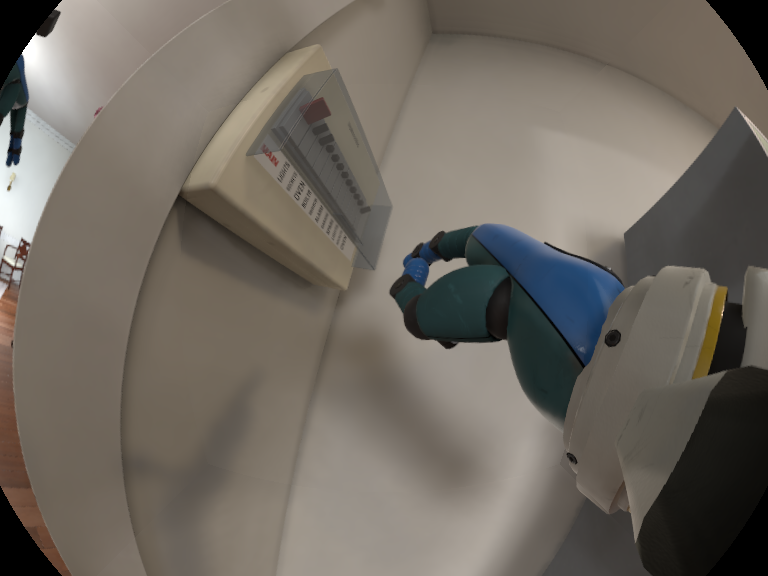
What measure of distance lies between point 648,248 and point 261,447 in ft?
2.857

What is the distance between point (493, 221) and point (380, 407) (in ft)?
1.597

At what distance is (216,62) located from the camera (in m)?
0.151

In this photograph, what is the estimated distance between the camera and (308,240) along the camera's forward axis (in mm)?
317

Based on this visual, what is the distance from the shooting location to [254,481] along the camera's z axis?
1.164 ft

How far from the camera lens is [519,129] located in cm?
61.9

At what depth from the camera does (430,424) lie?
0.472 meters

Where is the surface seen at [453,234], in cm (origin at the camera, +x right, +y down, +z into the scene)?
(4.2, -3.2, 15.2)

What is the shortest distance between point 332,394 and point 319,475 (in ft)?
0.692

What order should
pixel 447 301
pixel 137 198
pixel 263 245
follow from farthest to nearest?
pixel 263 245 → pixel 137 198 → pixel 447 301

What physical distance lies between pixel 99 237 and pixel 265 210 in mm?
163

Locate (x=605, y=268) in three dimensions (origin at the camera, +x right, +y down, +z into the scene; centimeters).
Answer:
(6.5, -0.6, 5.7)

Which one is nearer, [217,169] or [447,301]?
[447,301]

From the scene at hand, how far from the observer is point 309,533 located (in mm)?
437

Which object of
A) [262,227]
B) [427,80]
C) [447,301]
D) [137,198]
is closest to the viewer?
[447,301]

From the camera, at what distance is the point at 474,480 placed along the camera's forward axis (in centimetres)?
41.4

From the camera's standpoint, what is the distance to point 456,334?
0.094m

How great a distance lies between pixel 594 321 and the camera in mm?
46

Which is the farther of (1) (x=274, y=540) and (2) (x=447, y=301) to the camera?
(1) (x=274, y=540)

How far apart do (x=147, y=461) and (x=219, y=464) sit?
5.37 inches

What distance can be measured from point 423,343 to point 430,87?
88.9cm

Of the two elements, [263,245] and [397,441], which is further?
[397,441]

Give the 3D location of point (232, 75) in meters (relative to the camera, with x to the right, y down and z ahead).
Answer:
(-0.161, -0.225, 0.177)
